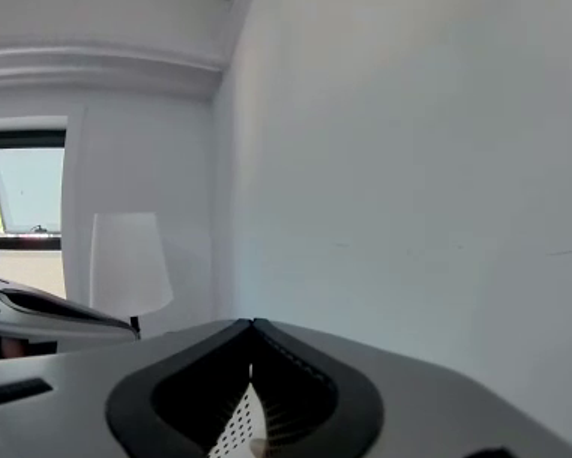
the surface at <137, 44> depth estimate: 0.843 m
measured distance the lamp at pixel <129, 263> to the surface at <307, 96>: 0.611 m
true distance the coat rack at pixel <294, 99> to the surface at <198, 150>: Not in this picture
